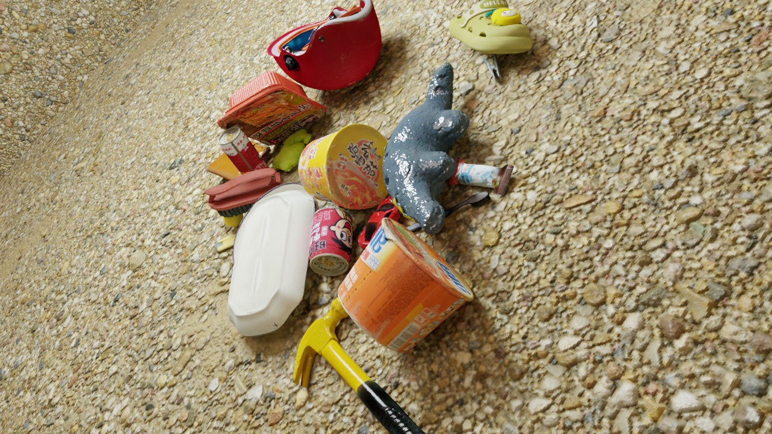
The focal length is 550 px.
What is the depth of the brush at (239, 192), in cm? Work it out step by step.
Edge pixels: (210, 206), (281, 177)
Actual size across the view ≈ 14.7 cm
Size in the image = sqrt((281 - 210)^2 + (206 - 177)^2) = 77 px
Distance from the camera = focal length * actual size / size in the image = 550 * 14.7 / 77 = 105.0 cm
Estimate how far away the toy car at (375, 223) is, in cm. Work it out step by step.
Edge pixels: (357, 242), (396, 206)
Actual size across the view ≈ 8.2 cm
Size in the image = sqrt((396 - 357)^2 + (242 - 206)^2) = 53 px
Distance from the camera = focal length * actual size / size in the image = 550 * 8.2 / 53 = 85.1 cm
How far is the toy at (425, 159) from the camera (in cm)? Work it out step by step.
Edge pixels: (446, 63), (406, 216)
Actual size across the view ≈ 24.0 cm
Size in the image = sqrt((446 - 406)^2 + (216 - 63)^2) = 158 px
Distance from the camera = focal length * actual size / size in the image = 550 * 24.0 / 158 = 83.5 cm
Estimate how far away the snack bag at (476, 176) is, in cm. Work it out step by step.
Edge pixels: (455, 170), (509, 181)
Actual size across the view ≈ 8.0 cm
Size in the image = sqrt((509 - 455)^2 + (181 - 170)^2) = 55 px
Distance from the camera = focal length * actual size / size in the image = 550 * 8.0 / 55 = 80.0 cm
